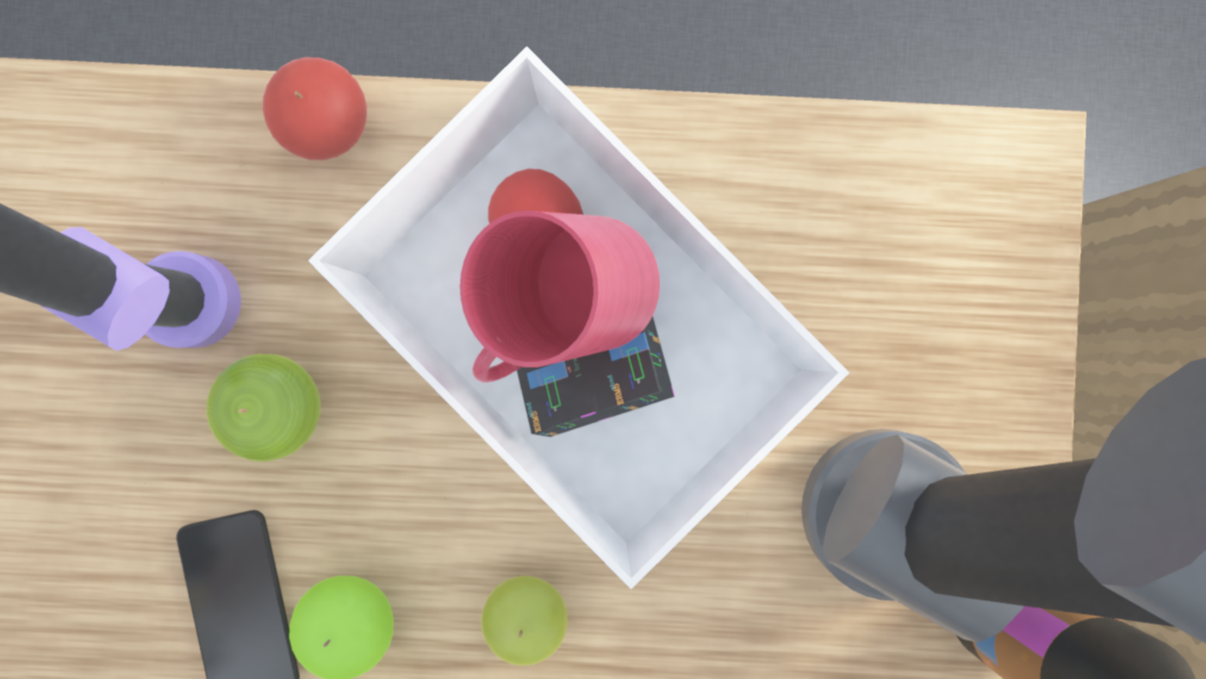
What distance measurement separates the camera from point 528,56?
2.040 ft

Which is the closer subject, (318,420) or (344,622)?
(344,622)

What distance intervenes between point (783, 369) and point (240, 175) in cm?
44.9

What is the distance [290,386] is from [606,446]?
23.8cm

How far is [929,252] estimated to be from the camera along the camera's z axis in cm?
74.0

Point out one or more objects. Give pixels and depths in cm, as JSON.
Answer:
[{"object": "mug", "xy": [552, 289], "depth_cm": 65.3}]

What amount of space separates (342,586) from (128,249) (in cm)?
31.2

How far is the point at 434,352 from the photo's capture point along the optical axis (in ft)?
2.339

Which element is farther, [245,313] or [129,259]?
[245,313]

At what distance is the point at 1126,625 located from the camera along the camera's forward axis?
573 mm

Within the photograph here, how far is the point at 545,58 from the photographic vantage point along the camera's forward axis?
136.8cm

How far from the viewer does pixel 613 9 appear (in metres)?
1.369

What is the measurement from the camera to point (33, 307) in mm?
739

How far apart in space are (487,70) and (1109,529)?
116.9 centimetres

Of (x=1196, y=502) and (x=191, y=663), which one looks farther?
(x=191, y=663)

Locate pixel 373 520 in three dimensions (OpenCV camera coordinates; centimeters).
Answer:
(-17.8, 14.1, 73.6)

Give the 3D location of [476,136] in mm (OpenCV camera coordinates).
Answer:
(-90, -145, 677)

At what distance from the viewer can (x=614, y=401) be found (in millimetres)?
637
